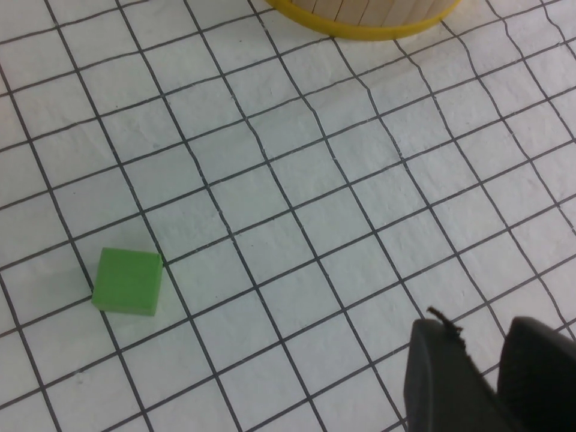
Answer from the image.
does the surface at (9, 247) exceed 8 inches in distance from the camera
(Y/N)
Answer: Y
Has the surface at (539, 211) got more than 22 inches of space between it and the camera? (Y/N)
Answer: N
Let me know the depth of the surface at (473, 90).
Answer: 18.1 inches
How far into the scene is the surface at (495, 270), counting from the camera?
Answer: 16.1 inches
